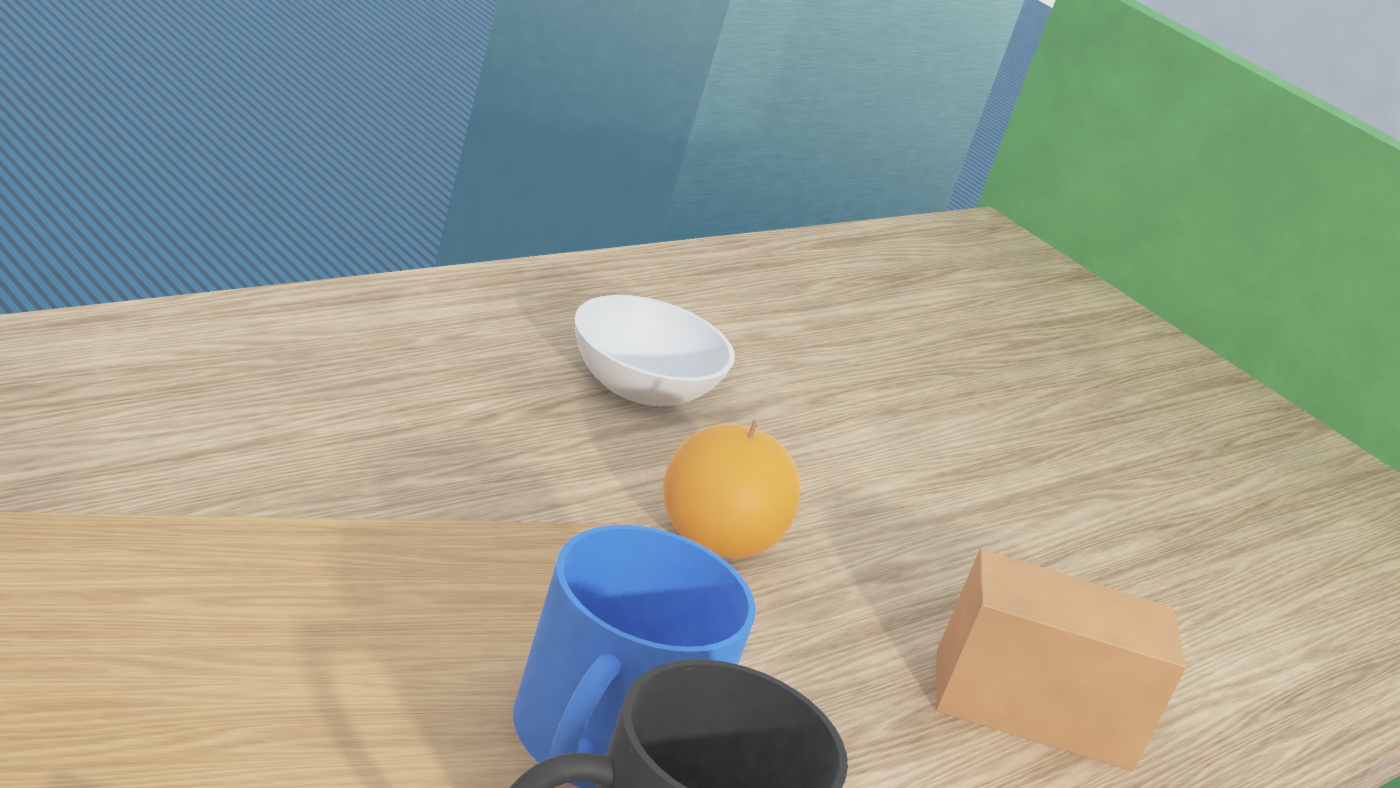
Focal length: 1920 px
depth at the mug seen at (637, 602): 0.84 metres.
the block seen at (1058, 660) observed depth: 0.88 metres.
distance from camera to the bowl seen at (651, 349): 1.12 metres.
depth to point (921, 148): 2.35 metres.
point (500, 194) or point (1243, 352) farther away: Point (500, 194).
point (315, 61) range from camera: 3.89 metres.
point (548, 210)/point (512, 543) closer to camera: Point (512, 543).
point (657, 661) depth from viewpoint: 0.75 metres.
